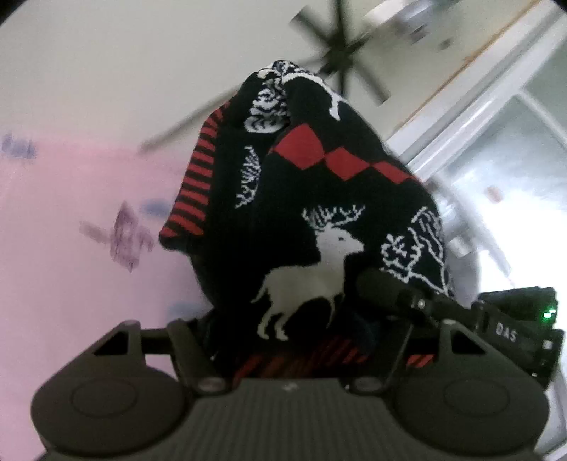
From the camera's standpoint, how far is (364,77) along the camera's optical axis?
0.953ft

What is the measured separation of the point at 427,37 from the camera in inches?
10.00

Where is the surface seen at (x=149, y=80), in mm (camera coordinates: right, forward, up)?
(-127, 181, 147)

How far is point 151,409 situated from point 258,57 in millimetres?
280

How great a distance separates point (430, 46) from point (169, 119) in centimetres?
37.8

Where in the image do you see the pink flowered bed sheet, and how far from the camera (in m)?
[71,231], 0.146 m

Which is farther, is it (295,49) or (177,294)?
(295,49)

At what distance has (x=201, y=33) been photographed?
0.17 metres

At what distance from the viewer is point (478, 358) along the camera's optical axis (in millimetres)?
59

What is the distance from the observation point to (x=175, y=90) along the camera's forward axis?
20.4 cm

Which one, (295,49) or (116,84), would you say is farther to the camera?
(295,49)

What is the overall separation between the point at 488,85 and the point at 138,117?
0.60 m

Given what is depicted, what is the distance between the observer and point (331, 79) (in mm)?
275

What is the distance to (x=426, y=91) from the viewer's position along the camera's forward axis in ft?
1.19

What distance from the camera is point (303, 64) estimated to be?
24.1 centimetres

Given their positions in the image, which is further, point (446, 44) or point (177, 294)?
point (446, 44)

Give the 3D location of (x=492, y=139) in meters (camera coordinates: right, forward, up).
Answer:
(0.406, 0.382, 0.209)

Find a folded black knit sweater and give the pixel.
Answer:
(319, 199)

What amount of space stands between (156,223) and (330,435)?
0.742 ft
